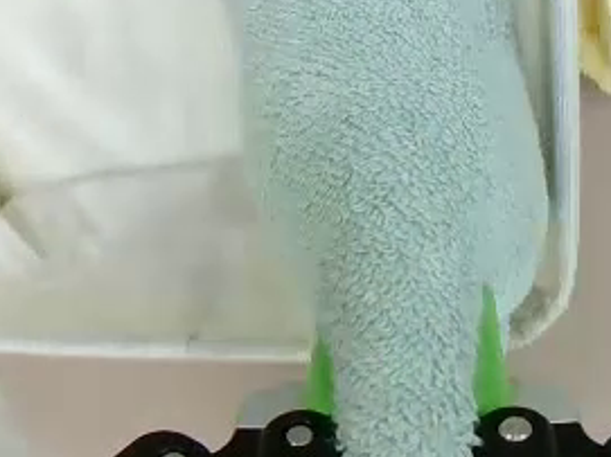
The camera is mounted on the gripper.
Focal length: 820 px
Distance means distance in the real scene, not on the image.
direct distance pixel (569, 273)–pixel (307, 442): 162 mm
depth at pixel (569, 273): 249 mm
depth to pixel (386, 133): 137 mm
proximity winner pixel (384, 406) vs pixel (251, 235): pixel (384, 406)
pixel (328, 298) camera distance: 128 mm
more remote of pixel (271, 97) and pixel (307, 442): pixel (271, 97)
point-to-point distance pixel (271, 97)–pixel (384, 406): 64 mm
